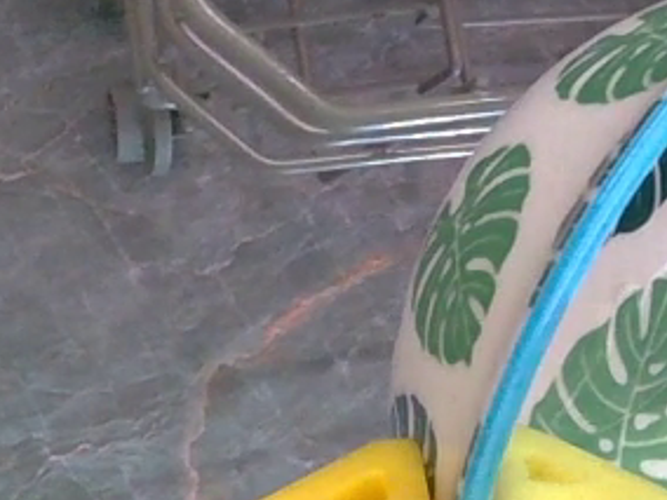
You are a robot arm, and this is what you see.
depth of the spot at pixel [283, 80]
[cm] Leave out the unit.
18.1

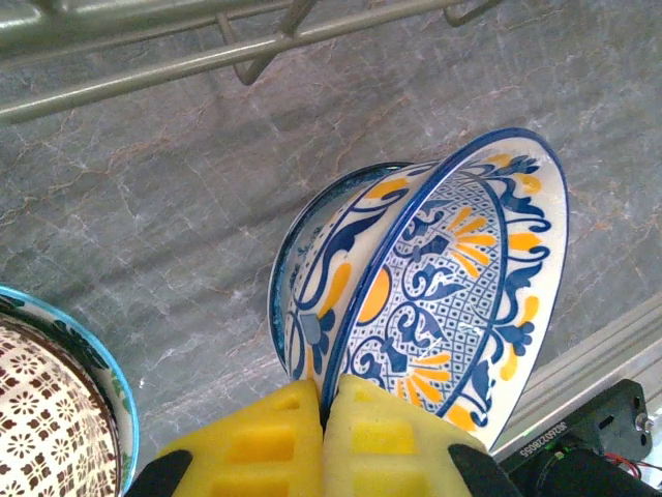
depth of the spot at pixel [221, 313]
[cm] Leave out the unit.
20.7

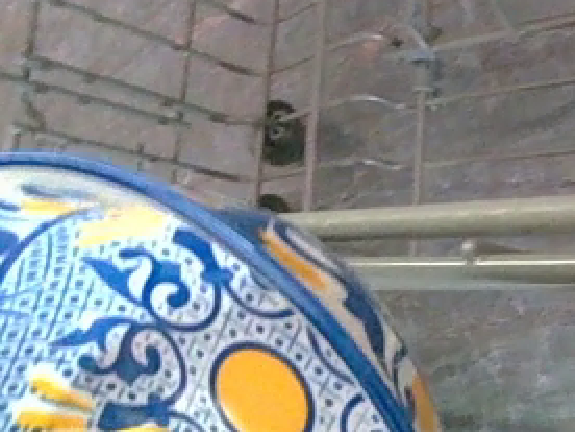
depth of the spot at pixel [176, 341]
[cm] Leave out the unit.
16.9

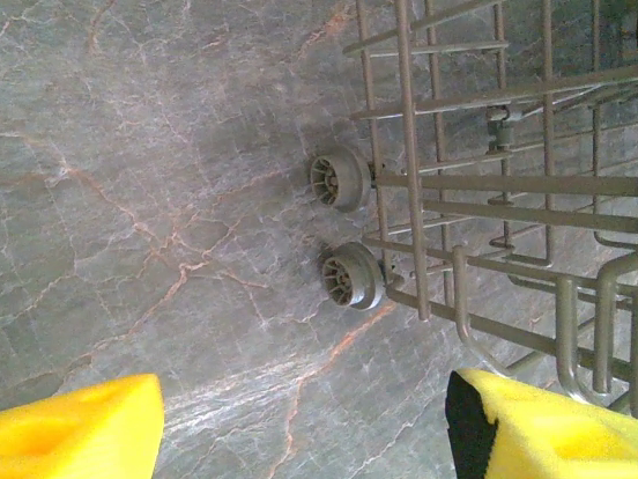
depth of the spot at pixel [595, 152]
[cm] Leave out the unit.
38.2

